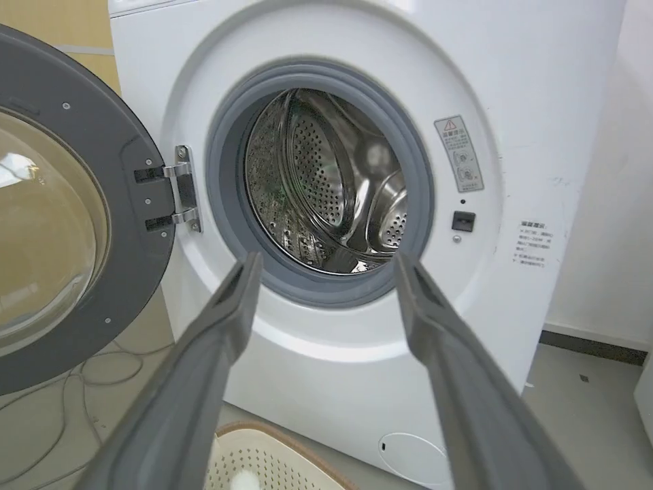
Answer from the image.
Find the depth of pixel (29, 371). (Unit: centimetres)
44.8 cm
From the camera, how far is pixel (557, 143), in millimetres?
293 mm
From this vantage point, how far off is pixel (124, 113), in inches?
16.9 in
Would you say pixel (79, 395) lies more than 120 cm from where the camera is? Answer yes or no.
No
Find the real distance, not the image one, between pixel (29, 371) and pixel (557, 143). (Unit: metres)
0.689 m
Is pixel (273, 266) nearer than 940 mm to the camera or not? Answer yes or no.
Yes
